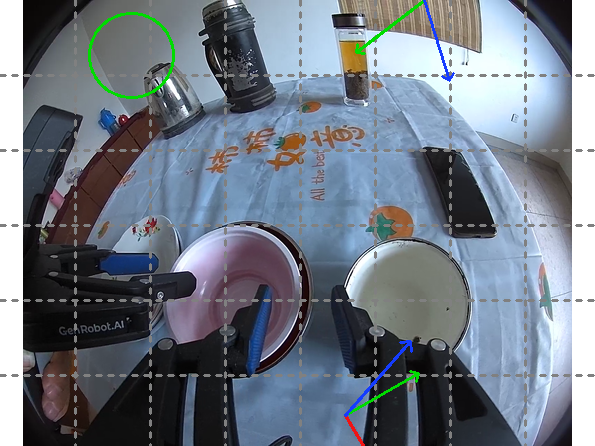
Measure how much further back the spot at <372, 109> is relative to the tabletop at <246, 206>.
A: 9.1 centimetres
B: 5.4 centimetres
A
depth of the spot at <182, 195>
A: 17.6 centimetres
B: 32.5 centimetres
B
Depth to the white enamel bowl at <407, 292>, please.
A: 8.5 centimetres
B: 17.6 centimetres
B
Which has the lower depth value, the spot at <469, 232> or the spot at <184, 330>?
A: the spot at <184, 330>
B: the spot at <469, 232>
A
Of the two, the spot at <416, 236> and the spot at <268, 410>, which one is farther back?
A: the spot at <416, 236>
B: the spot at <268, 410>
A
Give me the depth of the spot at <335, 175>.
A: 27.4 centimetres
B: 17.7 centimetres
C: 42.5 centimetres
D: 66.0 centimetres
A
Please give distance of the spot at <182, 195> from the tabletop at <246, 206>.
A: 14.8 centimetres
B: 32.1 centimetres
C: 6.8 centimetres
A
